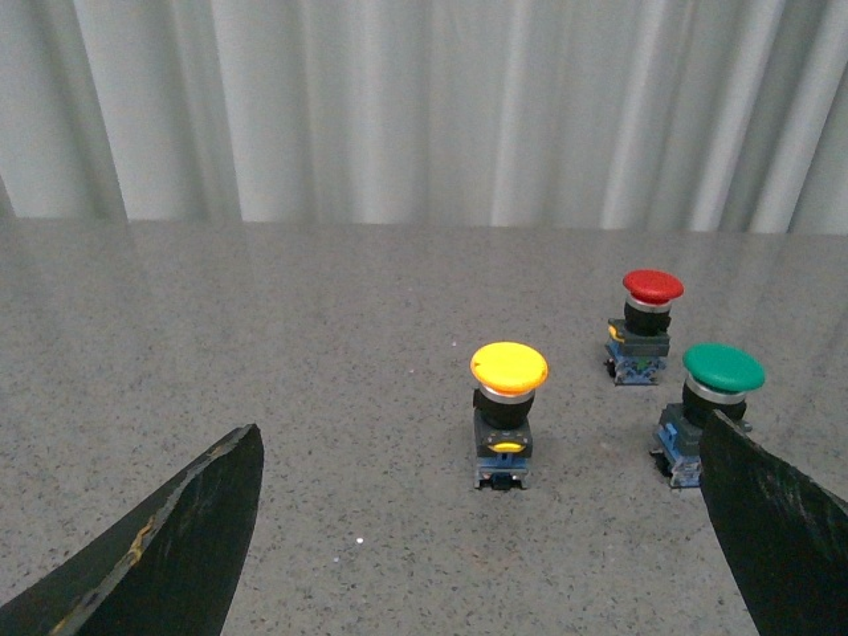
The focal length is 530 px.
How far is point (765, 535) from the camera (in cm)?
8.2
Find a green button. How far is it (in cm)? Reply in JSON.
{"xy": [722, 367], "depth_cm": 26.9}
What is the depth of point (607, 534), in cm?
26.6
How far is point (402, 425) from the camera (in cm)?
33.8
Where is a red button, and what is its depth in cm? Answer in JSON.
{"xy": [655, 288], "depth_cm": 34.0}
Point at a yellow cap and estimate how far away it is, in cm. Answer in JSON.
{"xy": [510, 367], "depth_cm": 26.7}
